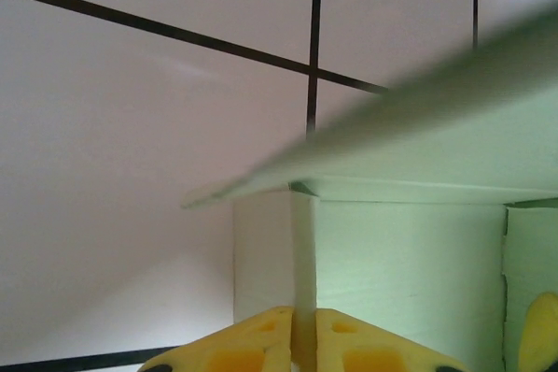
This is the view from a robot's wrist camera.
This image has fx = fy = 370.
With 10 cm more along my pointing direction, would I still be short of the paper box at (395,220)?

No

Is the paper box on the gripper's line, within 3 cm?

No

